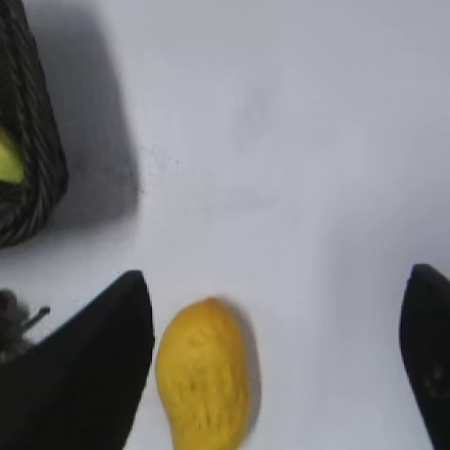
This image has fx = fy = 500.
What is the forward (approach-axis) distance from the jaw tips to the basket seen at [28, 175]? ~6 inches
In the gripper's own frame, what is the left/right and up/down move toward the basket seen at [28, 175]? 5 inches to the left; 1 inch down
